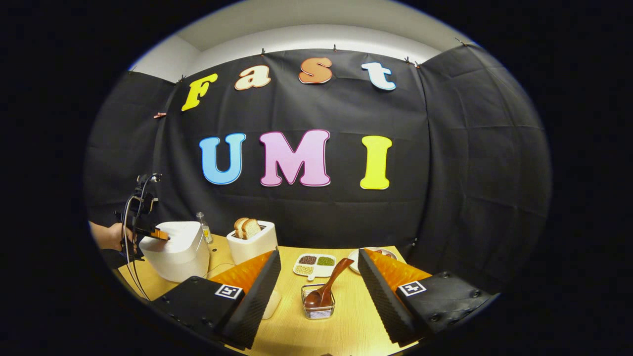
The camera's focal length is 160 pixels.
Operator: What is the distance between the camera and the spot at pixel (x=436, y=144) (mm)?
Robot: 714 mm.
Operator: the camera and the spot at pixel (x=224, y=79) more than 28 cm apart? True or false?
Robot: True.
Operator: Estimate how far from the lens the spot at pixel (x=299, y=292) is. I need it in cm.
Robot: 38.4 cm.
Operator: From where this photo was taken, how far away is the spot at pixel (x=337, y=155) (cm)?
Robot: 76.4 cm.
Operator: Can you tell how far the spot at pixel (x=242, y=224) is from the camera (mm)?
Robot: 515 mm.
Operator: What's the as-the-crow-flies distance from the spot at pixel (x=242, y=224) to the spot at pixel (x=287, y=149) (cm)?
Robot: 45.5 cm.
